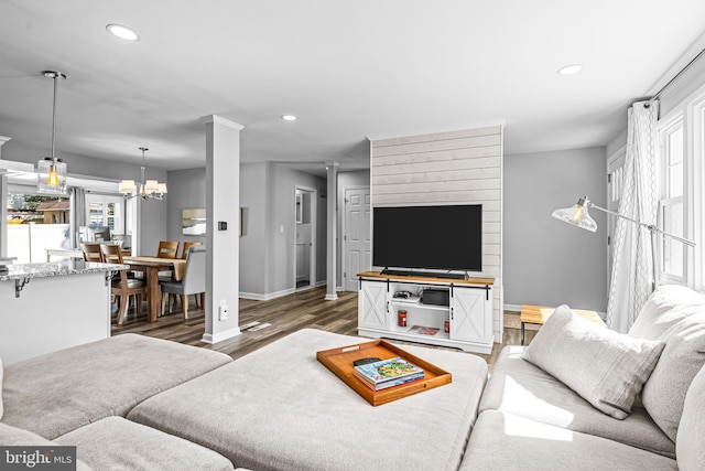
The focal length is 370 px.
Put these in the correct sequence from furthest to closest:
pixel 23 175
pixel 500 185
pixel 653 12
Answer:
pixel 23 175
pixel 500 185
pixel 653 12

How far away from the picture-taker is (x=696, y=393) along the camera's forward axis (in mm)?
1074

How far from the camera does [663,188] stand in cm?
316

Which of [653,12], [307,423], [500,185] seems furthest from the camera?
[500,185]

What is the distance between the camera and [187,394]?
153 cm

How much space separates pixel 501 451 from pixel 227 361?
1.45 m

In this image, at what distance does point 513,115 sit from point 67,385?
13.2ft

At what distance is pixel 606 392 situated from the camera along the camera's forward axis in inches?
58.0

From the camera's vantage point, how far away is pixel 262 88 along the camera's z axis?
3.15m

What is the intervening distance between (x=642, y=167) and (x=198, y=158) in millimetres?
5900

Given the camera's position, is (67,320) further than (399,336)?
No

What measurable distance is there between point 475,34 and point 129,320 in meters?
5.01

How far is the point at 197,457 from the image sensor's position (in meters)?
1.11

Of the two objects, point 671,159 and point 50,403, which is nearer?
point 50,403

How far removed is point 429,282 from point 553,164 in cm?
292

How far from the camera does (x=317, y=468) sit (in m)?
1.10

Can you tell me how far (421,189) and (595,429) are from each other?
10.5ft

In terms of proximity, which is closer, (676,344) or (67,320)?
(676,344)

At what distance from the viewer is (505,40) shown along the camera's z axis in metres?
2.33

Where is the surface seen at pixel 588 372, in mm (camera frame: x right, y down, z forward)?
(995, 575, 1572)

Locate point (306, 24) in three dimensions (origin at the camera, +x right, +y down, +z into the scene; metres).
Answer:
(-0.27, -1.22, 2.17)

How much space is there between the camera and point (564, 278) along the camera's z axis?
17.1 feet

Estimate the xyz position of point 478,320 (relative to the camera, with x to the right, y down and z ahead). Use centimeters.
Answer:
(124, 83, 366)
